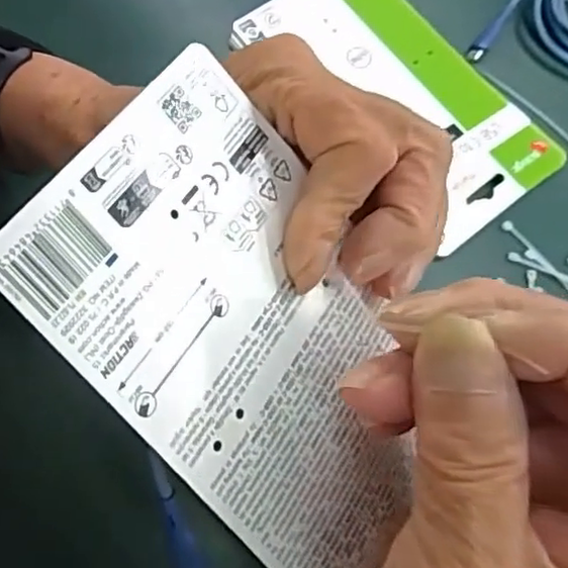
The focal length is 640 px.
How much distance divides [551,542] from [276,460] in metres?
0.067

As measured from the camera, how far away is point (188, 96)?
7.18 inches

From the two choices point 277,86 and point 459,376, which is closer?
point 459,376

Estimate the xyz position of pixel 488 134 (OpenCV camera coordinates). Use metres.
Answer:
(0.110, -0.086, 0.388)

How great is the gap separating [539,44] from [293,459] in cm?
33.7

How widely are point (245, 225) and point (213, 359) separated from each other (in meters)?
0.040

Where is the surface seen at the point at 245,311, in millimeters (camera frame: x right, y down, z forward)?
(-13, 8, 189)

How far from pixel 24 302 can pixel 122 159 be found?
4.7cm

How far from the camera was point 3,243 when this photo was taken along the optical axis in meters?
0.141

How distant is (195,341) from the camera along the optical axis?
17.7 centimetres

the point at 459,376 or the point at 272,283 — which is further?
the point at 272,283

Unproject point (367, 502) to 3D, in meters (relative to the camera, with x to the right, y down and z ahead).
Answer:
(0.022, 0.068, 0.221)

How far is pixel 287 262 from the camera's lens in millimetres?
197

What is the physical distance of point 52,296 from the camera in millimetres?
149

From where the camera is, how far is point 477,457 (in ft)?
0.529

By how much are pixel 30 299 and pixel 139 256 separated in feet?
0.106

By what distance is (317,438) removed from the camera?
205mm

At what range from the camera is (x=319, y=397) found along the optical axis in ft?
0.676

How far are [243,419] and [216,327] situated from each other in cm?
2.7

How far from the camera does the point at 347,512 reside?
0.703 feet
